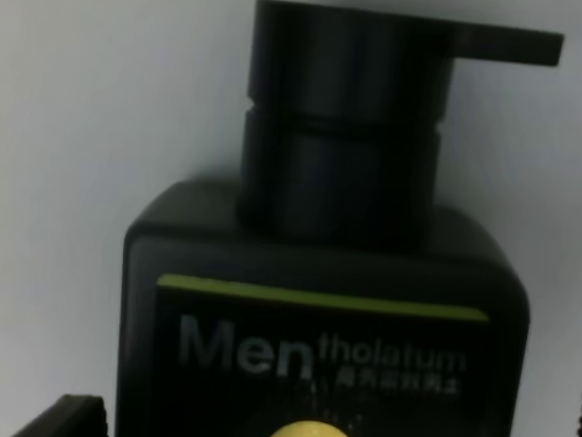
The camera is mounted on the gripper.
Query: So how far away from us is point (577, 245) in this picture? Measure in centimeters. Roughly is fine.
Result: 15 cm.
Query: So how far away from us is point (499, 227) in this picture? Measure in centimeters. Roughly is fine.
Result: 15 cm.
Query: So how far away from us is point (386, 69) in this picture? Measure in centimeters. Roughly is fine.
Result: 11 cm.
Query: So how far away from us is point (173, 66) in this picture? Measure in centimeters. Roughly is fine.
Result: 14 cm.
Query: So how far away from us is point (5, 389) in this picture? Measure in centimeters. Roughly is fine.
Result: 16 cm.
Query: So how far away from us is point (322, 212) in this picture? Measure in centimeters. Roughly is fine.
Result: 12 cm.
